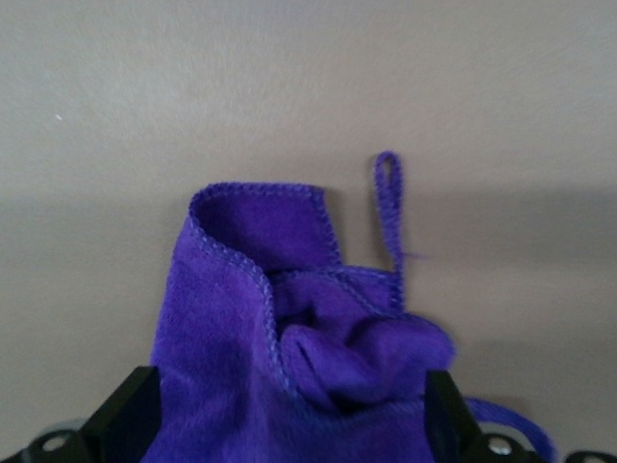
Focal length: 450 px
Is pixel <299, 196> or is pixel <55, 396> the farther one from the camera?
pixel <55, 396>
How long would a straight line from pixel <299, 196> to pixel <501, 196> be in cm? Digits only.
7.7
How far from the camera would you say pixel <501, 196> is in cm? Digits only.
16.9
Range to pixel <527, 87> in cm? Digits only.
16.1
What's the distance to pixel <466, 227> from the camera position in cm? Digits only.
17.3
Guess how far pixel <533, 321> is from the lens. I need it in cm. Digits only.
17.7
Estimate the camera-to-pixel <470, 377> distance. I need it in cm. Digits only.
18.5
